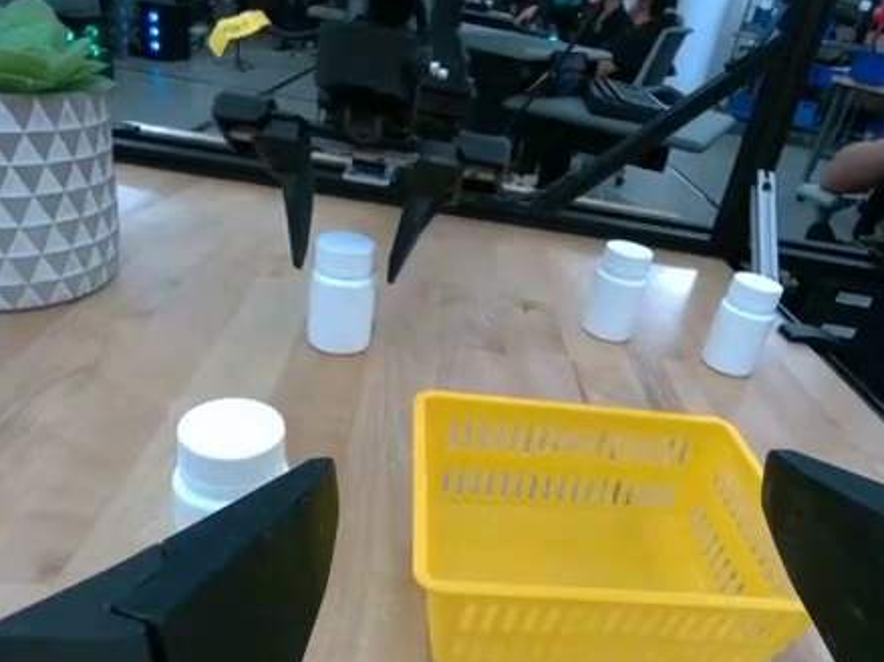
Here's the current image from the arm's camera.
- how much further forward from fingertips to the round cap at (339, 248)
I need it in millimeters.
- About 289mm.
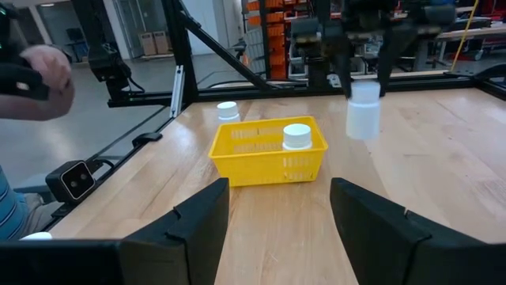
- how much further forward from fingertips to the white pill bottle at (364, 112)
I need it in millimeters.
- About 219mm.
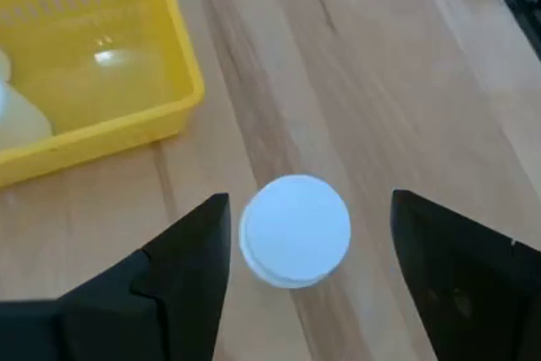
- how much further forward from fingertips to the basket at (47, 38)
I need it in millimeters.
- About 141mm.
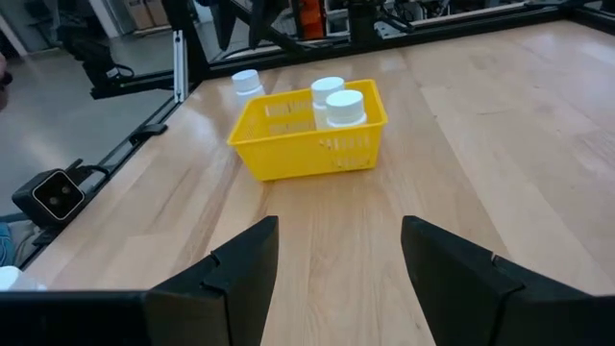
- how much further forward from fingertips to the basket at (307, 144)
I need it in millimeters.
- About 194mm.
